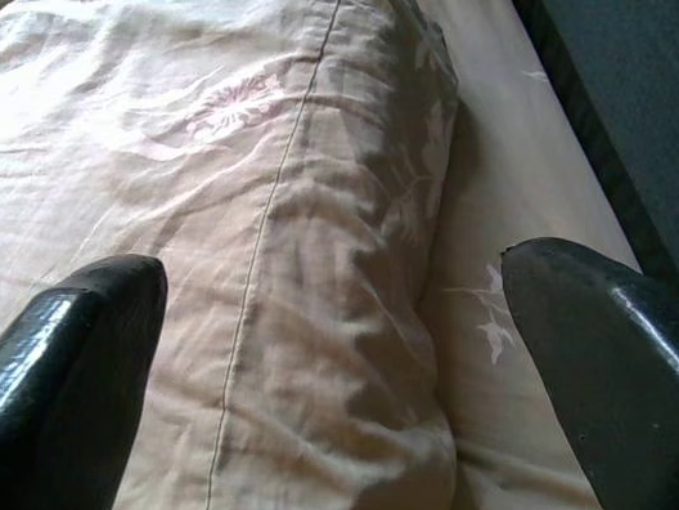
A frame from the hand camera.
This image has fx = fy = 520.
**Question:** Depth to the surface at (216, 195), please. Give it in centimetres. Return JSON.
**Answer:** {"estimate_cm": 26.8}

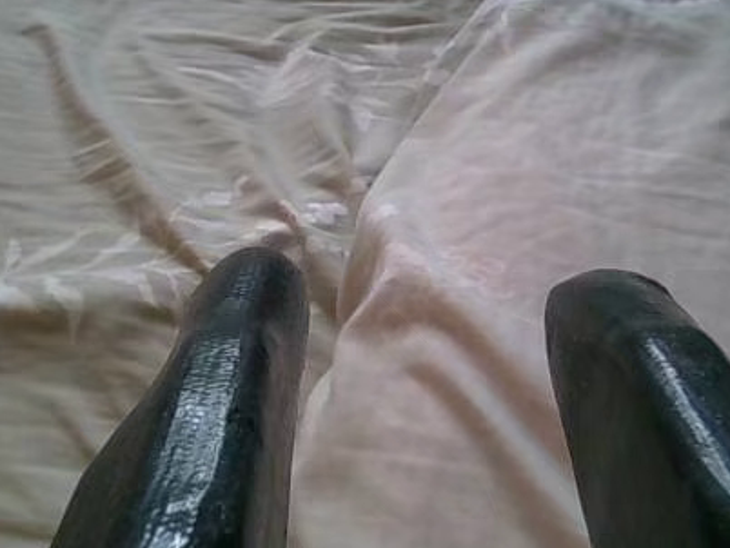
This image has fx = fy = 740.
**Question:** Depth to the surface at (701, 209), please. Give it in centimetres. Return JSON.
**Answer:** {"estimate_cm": 31.6}

